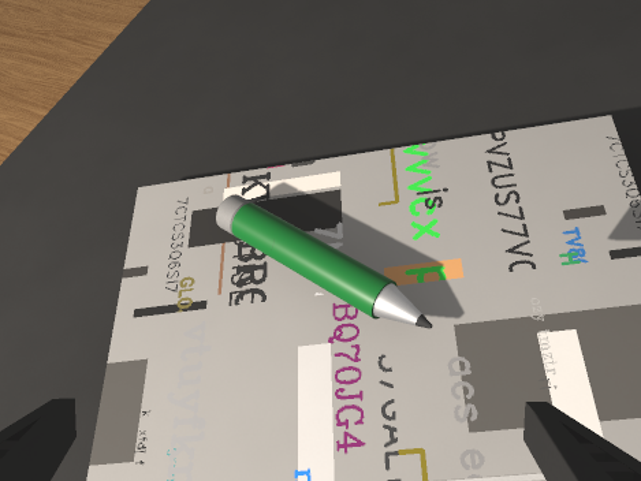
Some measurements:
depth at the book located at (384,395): 239 mm
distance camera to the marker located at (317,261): 257 mm
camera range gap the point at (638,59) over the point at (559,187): 45 mm
